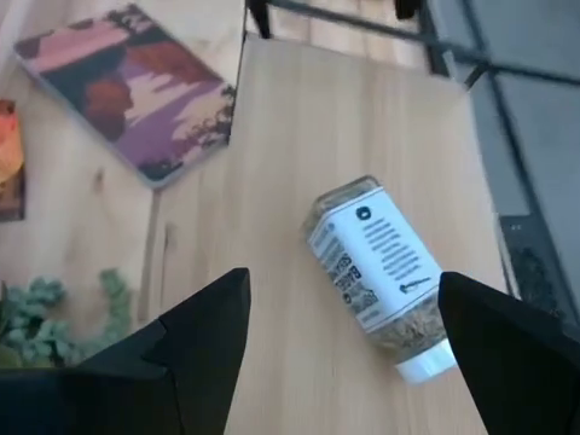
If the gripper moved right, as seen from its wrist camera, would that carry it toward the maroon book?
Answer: no
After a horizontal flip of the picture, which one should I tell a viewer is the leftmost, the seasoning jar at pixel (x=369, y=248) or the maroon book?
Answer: the seasoning jar
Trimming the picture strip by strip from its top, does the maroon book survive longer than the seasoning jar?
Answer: no
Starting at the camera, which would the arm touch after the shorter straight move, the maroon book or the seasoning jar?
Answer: the seasoning jar
